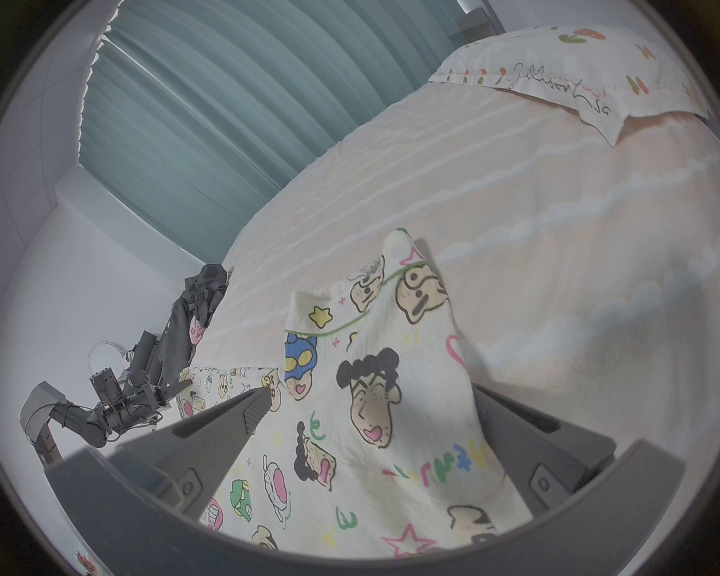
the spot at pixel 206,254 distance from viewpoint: 207.3 centimeters
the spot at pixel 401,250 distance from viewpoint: 14.7 centimeters
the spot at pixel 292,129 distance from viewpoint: 106.0 centimeters
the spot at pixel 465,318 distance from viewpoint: 10.7 centimeters
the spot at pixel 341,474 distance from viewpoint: 8.4 centimeters
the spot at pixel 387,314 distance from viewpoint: 13.2 centimeters
